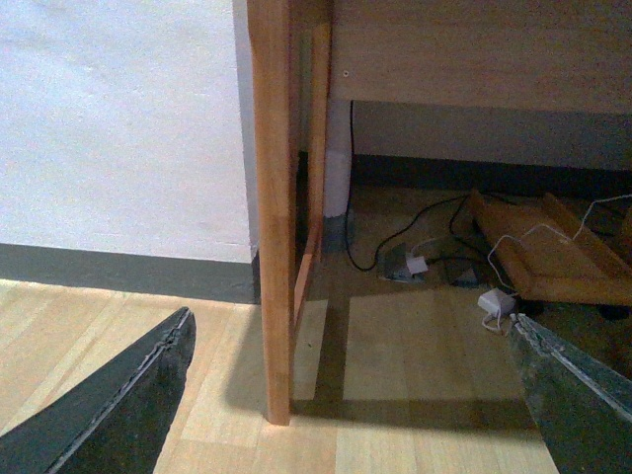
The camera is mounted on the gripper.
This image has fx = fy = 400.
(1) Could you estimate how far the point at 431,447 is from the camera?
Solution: 59 centimetres
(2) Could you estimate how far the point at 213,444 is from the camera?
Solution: 59 centimetres
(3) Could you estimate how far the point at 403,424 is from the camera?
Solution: 62 centimetres
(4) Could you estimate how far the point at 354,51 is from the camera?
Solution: 70 centimetres
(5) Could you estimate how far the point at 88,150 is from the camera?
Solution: 71 centimetres
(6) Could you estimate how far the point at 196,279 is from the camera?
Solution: 85 centimetres
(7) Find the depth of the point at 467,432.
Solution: 61 centimetres
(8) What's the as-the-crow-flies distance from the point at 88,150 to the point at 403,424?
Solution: 72 centimetres
